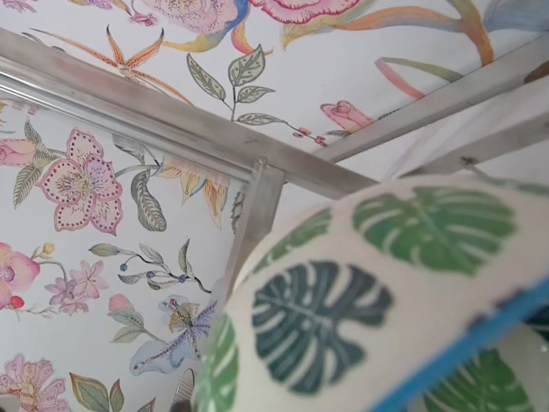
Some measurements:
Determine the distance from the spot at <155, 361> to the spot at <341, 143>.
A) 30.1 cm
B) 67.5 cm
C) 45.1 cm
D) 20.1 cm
C)
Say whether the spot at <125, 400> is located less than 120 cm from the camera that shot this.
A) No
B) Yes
B)
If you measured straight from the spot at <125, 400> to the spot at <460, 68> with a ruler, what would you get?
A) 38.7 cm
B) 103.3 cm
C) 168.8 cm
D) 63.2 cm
D)
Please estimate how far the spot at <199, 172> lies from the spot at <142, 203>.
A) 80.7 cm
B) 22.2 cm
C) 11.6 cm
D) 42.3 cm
C)
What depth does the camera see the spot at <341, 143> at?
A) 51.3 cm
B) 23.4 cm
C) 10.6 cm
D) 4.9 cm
A)
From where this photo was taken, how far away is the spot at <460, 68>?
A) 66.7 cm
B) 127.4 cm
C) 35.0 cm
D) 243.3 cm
C)
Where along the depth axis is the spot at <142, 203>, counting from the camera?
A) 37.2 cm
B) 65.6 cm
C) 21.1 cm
B)
